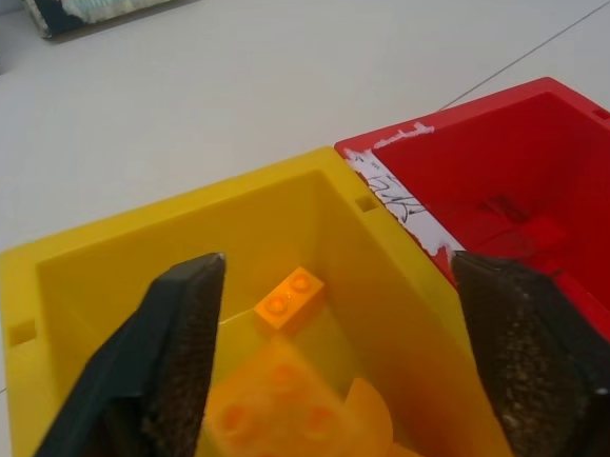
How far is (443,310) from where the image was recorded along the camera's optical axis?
11.9cm

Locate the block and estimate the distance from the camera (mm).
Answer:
(284, 417), 138 mm

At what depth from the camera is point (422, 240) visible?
0.136 m

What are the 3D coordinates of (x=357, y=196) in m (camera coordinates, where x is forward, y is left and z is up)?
(0.150, -0.019, 0.012)

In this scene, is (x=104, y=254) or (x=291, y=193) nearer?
(x=104, y=254)

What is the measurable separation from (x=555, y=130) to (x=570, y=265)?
0.071 m

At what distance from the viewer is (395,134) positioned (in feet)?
0.558

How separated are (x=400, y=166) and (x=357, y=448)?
10.9cm

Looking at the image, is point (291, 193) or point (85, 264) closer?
point (85, 264)

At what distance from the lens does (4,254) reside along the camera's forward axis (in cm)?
13.3

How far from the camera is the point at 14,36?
38.7 centimetres

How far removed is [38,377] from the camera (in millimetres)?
108

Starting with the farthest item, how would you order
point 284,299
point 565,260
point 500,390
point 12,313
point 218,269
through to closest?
point 565,260 > point 284,299 > point 12,313 > point 218,269 > point 500,390

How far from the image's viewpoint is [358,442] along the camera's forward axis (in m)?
0.133

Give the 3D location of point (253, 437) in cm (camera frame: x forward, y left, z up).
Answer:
(13.5, 1.7, -6.8)

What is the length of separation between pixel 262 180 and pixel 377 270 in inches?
2.09

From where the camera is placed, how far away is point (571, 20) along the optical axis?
1.330ft
